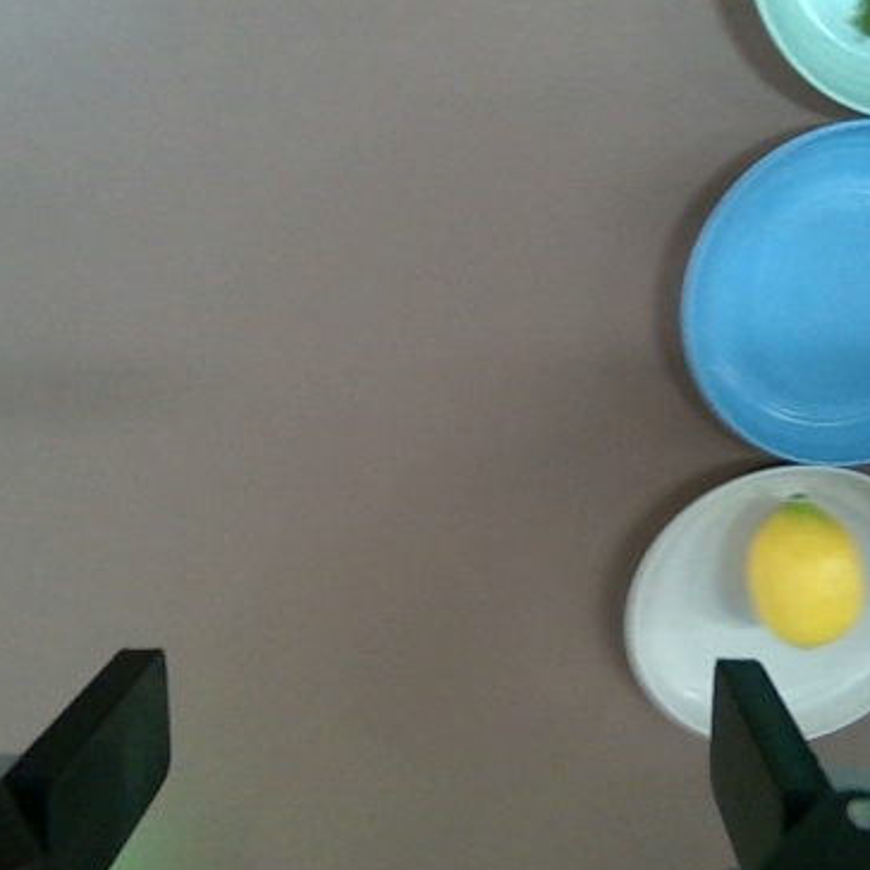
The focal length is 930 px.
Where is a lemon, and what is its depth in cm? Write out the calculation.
Position in the image: (804, 555)
Edges: (758, 529), (851, 622)
Size in pixels = √((851 − 758)² + (622 − 529)²) = 132 px
Real size ≈ 7.3 cm
Depth = focal length × real size / size in pixels = 930 × 7.3 / 132 = 51.4 cm
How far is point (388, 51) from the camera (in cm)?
47.7
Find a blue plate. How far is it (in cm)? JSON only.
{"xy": [861, 271], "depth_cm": 52.9}
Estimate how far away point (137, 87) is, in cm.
47.2
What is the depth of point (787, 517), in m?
0.540
